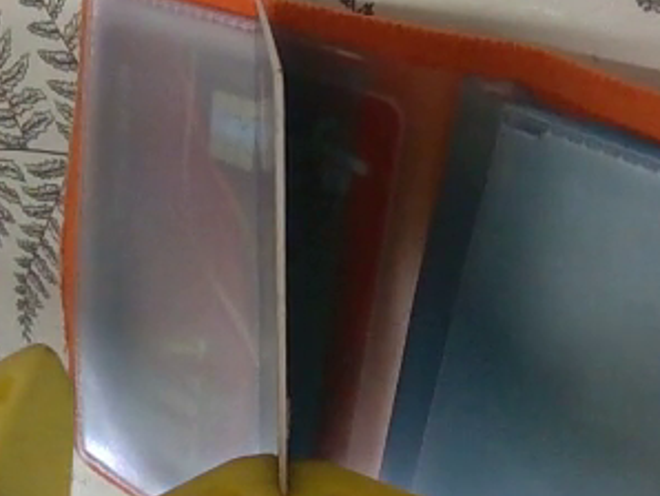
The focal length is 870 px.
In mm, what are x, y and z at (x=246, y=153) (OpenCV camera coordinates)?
(-12, -14, 127)

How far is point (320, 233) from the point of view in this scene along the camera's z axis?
12.6 centimetres

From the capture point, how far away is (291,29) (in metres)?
0.120

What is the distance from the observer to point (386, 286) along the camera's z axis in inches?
4.81

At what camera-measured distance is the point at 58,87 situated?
15.4 cm

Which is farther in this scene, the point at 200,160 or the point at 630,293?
the point at 200,160

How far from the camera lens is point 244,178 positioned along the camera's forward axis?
5.07 inches

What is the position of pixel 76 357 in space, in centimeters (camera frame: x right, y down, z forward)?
(-4.9, 2.1, 16.7)

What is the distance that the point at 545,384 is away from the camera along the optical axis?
0.112 meters

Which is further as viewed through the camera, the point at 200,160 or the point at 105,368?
the point at 105,368

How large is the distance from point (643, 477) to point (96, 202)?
0.096 metres

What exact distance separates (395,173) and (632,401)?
0.132ft

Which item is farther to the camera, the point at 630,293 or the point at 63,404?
the point at 63,404

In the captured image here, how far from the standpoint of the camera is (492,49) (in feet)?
0.351

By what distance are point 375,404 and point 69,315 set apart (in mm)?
69

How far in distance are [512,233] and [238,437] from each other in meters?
0.061

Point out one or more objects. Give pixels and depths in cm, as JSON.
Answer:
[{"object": "card holder", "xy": [156, 286], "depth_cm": 14.7}, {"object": "thin credit card", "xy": [280, 242], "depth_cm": 12.5}]

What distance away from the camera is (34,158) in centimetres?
16.3
